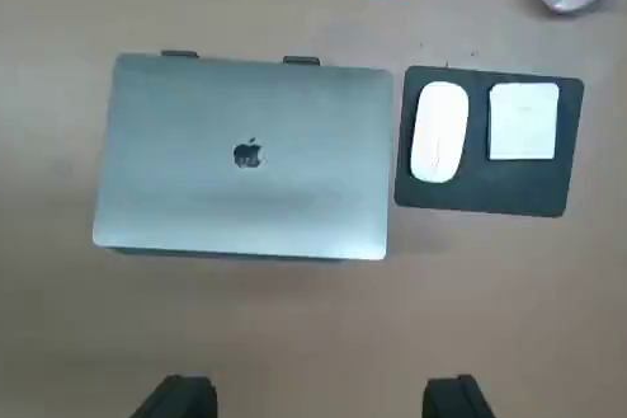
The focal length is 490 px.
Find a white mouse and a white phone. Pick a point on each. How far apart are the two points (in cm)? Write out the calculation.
White mouse: pixel (438, 135), depth ≈ 55.4 cm
White phone: pixel (523, 120), depth ≈ 55.9 cm
Gap across the image ≈ 10.0 cm
Depth gap = 55.9 − 55.4 = 0.5 cm
Straight-line distance = √(gap across the image² + depth gap²) = √(10.0² + 0.5²) = 10.0 cm
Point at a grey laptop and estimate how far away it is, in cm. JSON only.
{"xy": [245, 158], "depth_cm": 52.0}
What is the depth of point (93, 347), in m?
0.63
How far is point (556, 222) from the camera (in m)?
0.60
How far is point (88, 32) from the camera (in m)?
0.56
